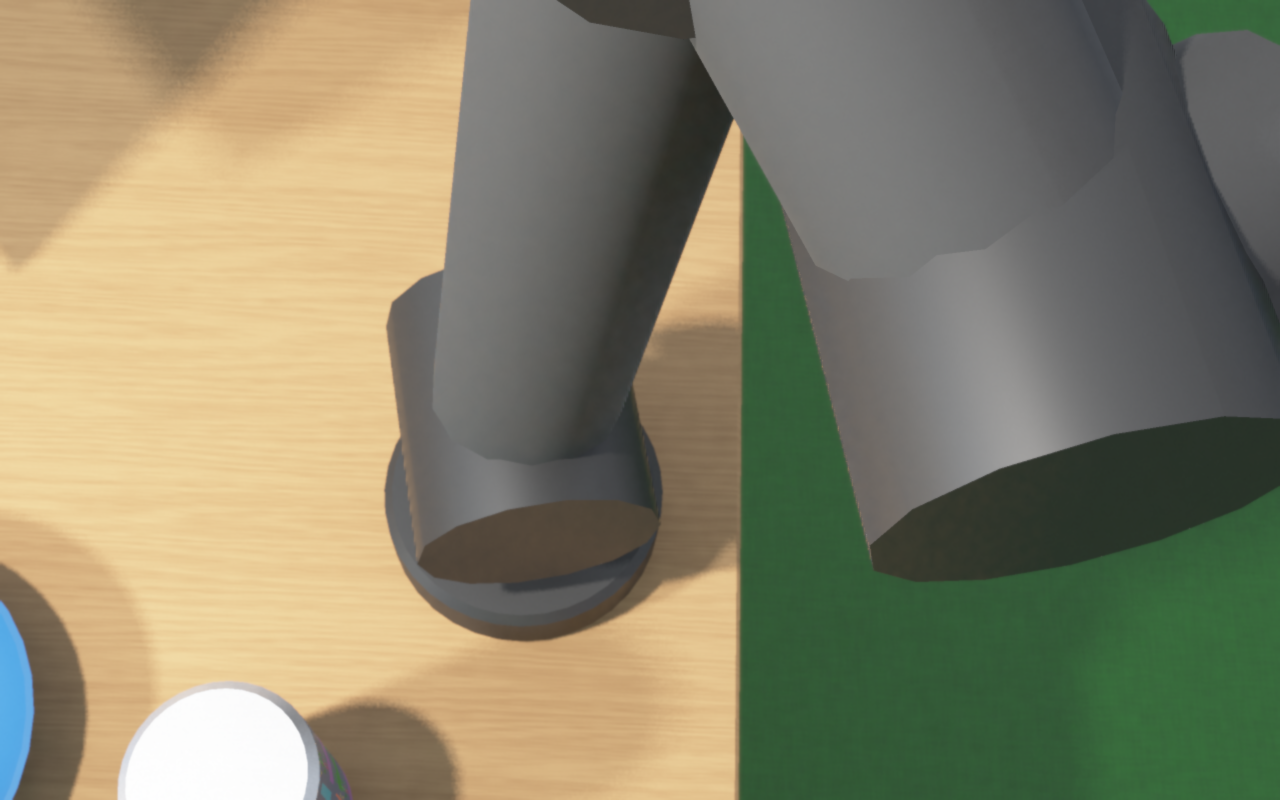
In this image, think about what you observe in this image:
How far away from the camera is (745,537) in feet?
5.283

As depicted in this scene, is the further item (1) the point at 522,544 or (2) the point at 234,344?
(2) the point at 234,344

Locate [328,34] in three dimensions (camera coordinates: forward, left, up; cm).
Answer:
(82.5, 17.0, 19.9)

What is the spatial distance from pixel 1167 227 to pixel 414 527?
36.3 centimetres

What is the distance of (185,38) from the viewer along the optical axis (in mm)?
820

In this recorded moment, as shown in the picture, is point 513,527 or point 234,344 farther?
point 234,344

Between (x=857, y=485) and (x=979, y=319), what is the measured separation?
48 millimetres

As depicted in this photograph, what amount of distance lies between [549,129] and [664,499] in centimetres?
37.7

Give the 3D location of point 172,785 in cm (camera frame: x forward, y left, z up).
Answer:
(55.8, 17.3, -14.2)

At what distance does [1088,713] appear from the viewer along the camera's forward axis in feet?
5.097

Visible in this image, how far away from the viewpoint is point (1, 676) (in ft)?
2.163

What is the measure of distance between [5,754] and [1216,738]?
1.265 metres

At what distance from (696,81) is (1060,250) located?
0.332 ft

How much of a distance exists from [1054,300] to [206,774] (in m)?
0.394

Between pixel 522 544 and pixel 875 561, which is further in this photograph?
pixel 522 544

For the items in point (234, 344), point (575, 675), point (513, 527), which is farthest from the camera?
point (234, 344)

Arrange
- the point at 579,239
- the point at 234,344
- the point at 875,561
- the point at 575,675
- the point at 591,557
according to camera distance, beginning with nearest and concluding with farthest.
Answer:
1. the point at 875,561
2. the point at 579,239
3. the point at 591,557
4. the point at 575,675
5. the point at 234,344

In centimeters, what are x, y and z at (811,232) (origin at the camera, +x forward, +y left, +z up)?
(32.3, -3.7, 3.6)

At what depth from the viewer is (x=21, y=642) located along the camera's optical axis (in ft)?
2.125

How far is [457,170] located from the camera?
43.2 cm

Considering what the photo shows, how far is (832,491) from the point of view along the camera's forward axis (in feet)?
5.367

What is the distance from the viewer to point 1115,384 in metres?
0.284

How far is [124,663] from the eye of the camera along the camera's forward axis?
2.247 ft
